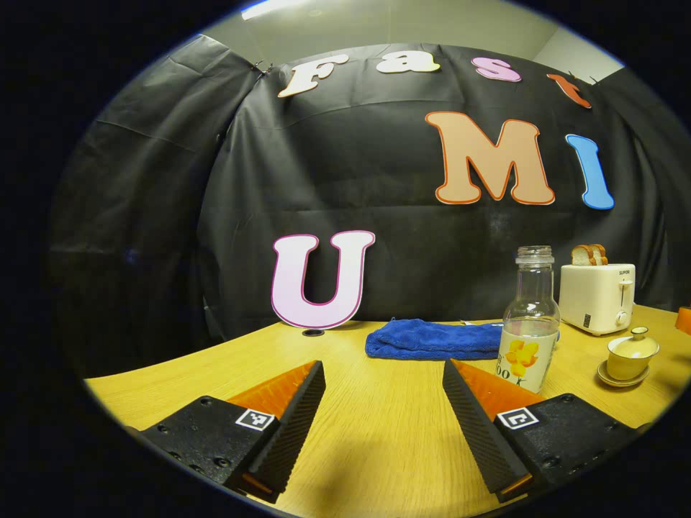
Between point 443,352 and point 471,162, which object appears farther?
point 471,162

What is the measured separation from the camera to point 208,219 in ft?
2.320

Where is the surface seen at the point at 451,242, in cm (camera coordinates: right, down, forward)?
(27.6, -5.2, 55.5)

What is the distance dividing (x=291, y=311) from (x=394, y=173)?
510 mm

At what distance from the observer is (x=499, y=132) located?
482 mm

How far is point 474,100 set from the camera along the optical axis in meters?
0.498

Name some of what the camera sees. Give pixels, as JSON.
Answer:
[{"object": "water bottle", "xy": [530, 324]}]

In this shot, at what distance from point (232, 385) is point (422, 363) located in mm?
303

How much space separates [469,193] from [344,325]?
52.9cm

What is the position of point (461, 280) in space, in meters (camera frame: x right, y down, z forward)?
(0.305, 0.067, 0.554)

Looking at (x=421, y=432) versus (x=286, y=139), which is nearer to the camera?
(x=421, y=432)

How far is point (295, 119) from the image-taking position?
0.658 meters

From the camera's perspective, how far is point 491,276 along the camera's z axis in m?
0.516

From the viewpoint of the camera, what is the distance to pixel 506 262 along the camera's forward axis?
49.3cm

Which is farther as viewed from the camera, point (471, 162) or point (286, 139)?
point (286, 139)

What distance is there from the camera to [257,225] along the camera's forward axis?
664 millimetres

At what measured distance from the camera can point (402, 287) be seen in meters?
0.606

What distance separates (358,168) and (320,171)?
0.113 m
